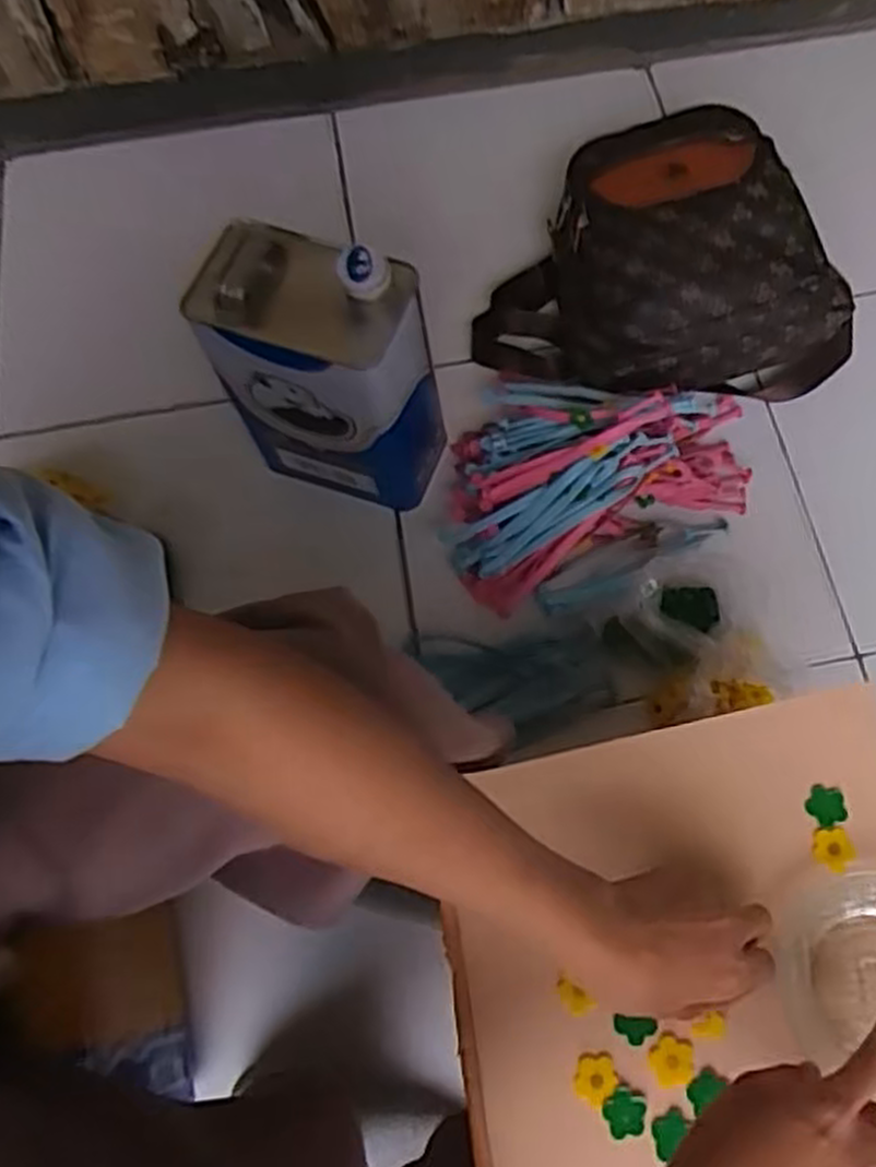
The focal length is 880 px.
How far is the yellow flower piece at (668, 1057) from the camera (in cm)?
46.8
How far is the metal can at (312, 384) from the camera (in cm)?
77.1
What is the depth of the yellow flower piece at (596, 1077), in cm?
46.4
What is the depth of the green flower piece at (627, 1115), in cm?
45.8
